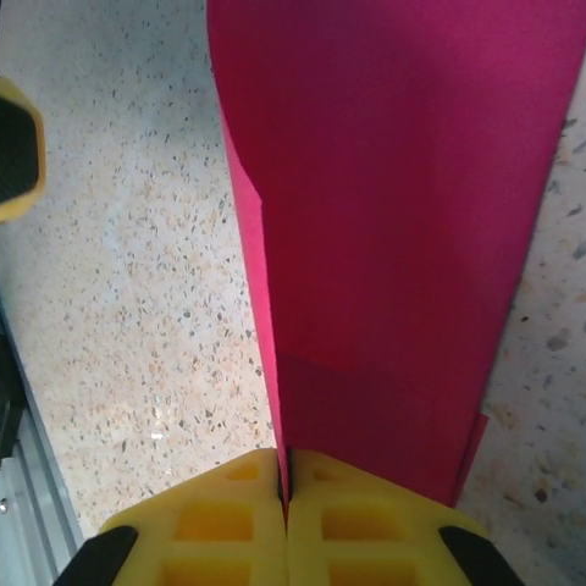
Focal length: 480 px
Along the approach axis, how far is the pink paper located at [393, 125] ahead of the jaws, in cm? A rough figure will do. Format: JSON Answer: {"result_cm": 4}
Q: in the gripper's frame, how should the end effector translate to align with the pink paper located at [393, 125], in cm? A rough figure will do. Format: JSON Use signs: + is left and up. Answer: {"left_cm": -2, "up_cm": 6}
